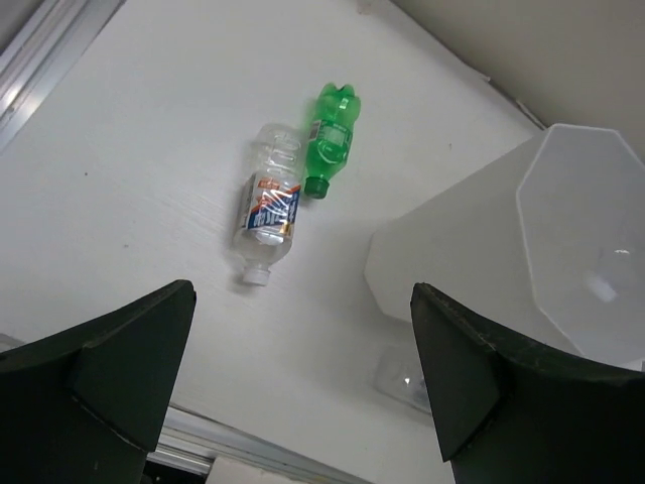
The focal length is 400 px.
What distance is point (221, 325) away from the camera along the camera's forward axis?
1.576ft

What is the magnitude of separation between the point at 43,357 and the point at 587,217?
488 millimetres

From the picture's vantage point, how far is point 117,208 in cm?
45.4

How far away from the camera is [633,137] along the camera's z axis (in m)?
0.749

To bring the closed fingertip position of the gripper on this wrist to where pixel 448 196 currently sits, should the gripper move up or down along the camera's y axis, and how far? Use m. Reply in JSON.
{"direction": "up", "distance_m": 0.069}

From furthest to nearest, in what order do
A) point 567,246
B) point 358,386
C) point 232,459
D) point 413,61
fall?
point 413,61
point 358,386
point 232,459
point 567,246

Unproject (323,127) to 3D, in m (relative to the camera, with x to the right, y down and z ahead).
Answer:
(0.011, -0.154, 0.515)

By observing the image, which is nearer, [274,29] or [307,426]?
[307,426]

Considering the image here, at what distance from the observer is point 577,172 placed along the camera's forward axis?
1.307 feet

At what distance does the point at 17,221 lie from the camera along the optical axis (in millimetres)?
415

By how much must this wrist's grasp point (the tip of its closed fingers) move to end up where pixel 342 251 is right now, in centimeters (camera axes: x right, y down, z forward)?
(4.4, -0.9, 41.0)

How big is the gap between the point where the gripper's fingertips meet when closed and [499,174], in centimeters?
26.9

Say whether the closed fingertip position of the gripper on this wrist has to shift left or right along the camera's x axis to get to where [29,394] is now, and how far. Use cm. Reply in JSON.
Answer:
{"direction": "left", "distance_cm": 4.3}

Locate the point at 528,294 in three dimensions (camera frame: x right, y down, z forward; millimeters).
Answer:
(163, 37, 299)

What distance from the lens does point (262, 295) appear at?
1.660 feet

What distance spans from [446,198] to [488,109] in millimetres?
405

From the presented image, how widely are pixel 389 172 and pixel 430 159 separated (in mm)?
88

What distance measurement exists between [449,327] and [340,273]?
0.447 m

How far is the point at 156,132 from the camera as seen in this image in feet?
1.585

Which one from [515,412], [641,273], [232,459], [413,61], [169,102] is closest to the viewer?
[515,412]

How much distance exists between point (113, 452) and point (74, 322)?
0.392 metres

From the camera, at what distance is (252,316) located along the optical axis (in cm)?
49.7

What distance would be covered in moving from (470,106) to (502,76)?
0.107m

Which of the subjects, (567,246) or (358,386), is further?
(358,386)

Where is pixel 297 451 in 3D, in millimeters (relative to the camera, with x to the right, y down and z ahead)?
(-21, 258, 495)

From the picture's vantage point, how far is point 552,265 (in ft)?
1.375

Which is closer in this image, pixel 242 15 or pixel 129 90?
pixel 129 90
